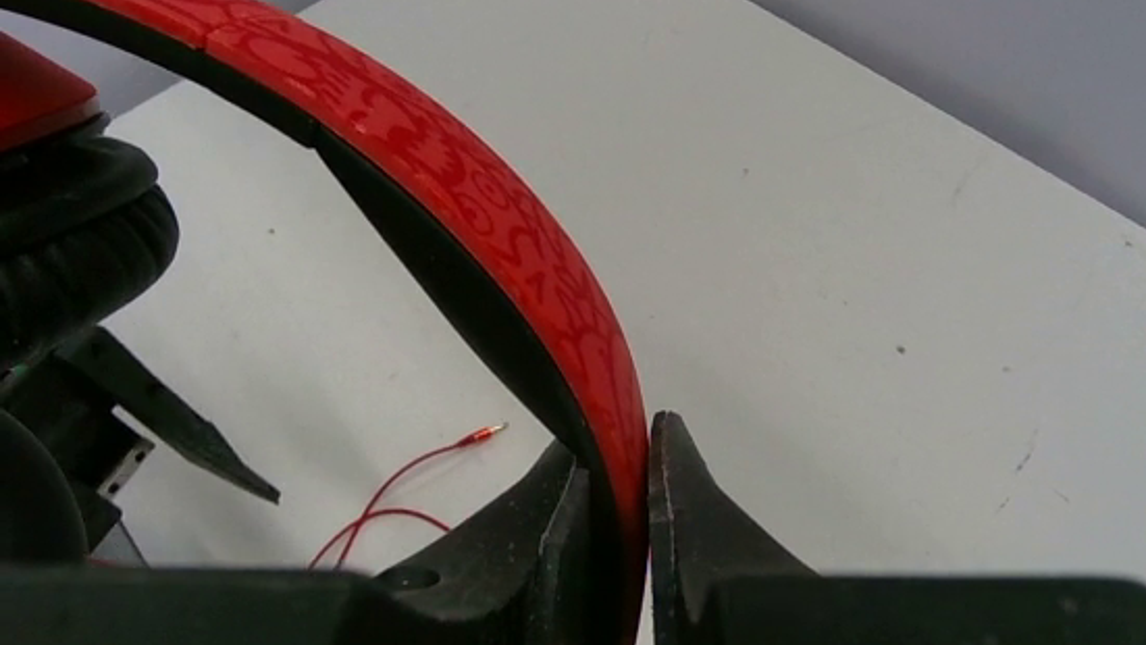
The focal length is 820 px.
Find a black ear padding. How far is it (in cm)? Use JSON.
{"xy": [90, 231], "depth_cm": 11.3}
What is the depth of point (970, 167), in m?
0.679
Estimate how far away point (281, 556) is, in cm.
54.7
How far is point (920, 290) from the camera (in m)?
0.620
